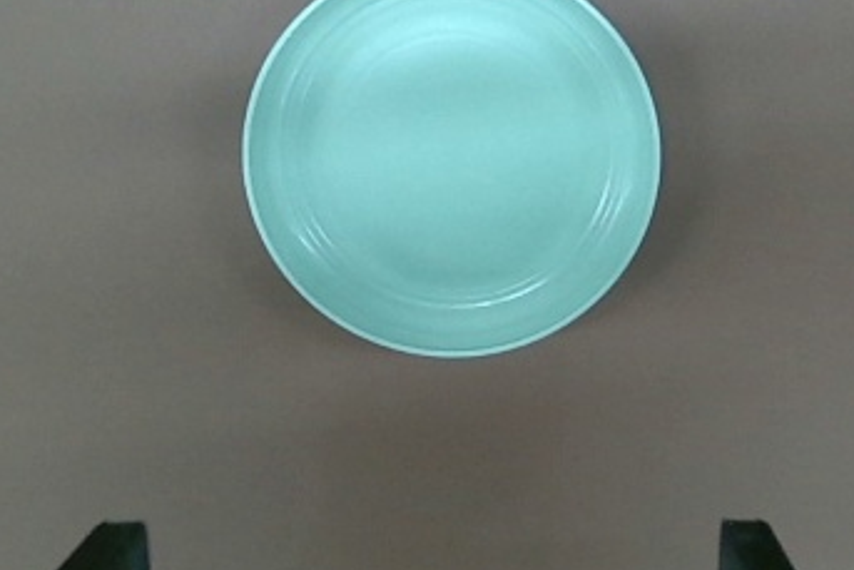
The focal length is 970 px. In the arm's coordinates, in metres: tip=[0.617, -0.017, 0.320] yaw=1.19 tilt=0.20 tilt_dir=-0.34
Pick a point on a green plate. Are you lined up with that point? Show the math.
Green plate: pixel (454, 143)
Spot straight below the gripper: (469, 120)
Offset right in the picture ≈ -0.009 m
Offset up in the picture ≈ -0.011 m
Picture right, in the arm's axes = (cos(yaw), sin(yaw)) = (cos(1.19), sin(1.19)) = (0.372, 0.928)
Picture up, in the arm's axes = (-sin(yaw), cos(yaw)) = (-0.928, 0.372)
Move = offset right * picture right + offset up * picture up = -0.009 * (0.372, 0.928) + (-0.011) * (-0.928, 0.372) = (0.007, -0.012) m
Goal = tip + move = (0.617, -0.017) + (0.007, -0.012) = (0.624, -0.029) m
Distance to move = sqrt(0.007^2 + (-0.012)^2) = 0.014 m
Lined up (within 0.02 m)? 0.014 < 0.02, so yes
